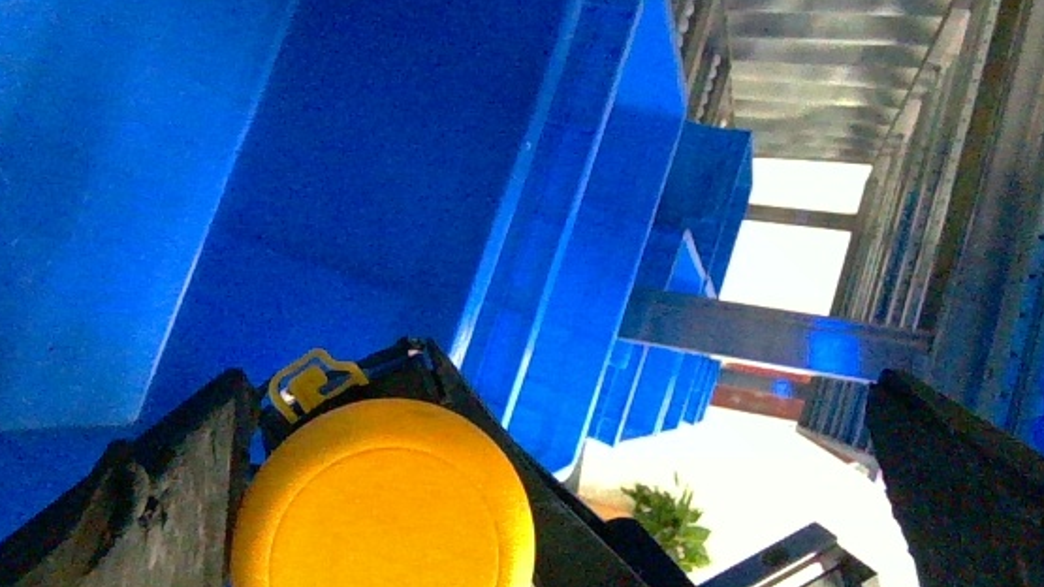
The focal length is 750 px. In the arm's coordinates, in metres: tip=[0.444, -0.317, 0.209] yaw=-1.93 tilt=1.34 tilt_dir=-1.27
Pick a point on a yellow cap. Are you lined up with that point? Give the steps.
Yellow cap: pixel (380, 529)
Where the gripper would land, going straight down: (420, 379)
Error right in the picture ≈ -0.007 m
Error up in the picture ≈ -0.020 m
Picture right, in the arm's axes = (cos(yaw), sin(yaw)) = (cos(-1.93), sin(-1.93)) = (-0.352, -0.936)
Picture up, in the arm's axes = (-sin(yaw), cos(yaw)) = (0.936, -0.352)
Move = error right × picture right + error up × picture up = -0.007 × (-0.352, -0.936) + (-0.020) × (0.936, -0.352) = (-0.016, 0.014) m
New position = tip + move = (0.444, -0.317) + (-0.016, 0.014) = (0.428, -0.303) m
Distance to move = √((-0.016)² + 0.014²) = 0.021 m
Lined up (within 0.02 m)? 0.021 ≥ 0.02, so no
